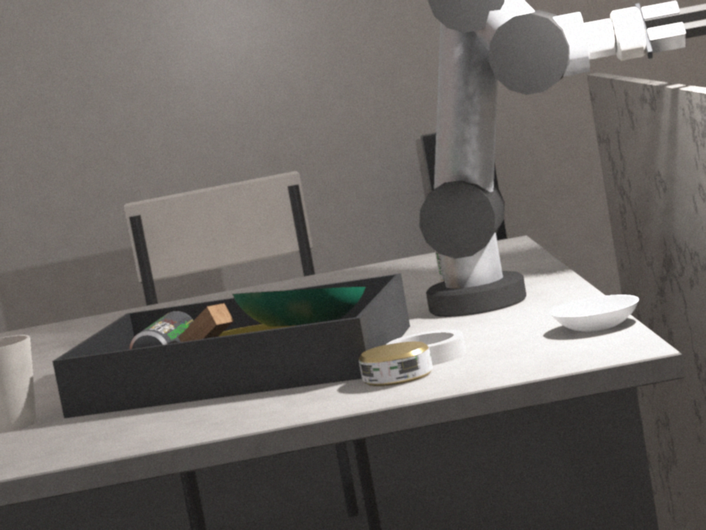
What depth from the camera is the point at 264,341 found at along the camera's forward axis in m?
2.203

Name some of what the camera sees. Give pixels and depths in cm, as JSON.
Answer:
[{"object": "can", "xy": [396, 364], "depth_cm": 211.1}]

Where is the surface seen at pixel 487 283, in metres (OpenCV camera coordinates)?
(0.187, 0.026, 2.495)

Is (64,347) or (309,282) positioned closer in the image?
(64,347)

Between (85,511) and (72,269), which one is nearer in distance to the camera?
(85,511)

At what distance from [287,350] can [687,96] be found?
65.5 centimetres

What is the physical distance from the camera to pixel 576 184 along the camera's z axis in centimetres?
557.7

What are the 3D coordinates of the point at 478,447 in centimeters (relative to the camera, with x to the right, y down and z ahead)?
(33.5, 48.7, 481.4)

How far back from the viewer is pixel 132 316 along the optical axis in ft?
8.347

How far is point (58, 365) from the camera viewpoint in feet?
7.417

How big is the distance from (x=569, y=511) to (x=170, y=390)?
2.044 m

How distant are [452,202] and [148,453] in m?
0.656

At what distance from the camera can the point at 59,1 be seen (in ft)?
17.283

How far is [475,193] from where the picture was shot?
245.3 centimetres

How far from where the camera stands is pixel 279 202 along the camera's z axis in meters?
4.269

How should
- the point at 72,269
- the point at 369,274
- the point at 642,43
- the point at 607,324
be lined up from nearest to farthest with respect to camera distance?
the point at 607,324
the point at 642,43
the point at 369,274
the point at 72,269

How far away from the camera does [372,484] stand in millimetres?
3983

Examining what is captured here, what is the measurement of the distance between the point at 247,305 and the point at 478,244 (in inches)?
13.92
